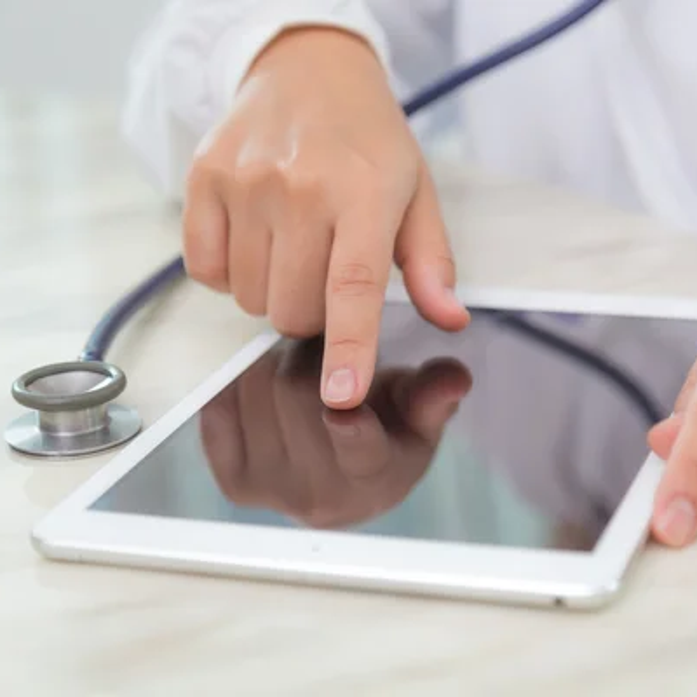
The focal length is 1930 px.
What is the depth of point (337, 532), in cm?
56.7
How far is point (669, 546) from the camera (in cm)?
57.2
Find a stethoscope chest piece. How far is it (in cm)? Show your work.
Pixel: (72, 410)
Edges: (9, 424), (133, 410)
Apparent size = √((133 − 9)² + (424 − 410)²) = 125 px
Physical size ≈ 4.2 cm
Distance from the camera = focal length × physical size ÷ apparent size = 1930 × 4.2 ÷ 125 = 64.8 cm
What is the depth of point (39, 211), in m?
0.94
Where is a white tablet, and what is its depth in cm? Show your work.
Pixel: (410, 459)
Edges: (33, 532), (671, 406)
Apparent size = √((671 − 33)² + (532 − 406)²) = 650 px
Physical size ≈ 20.6 cm
Distance from the camera = focal length × physical size ÷ apparent size = 1930 × 20.6 ÷ 650 = 61.2 cm
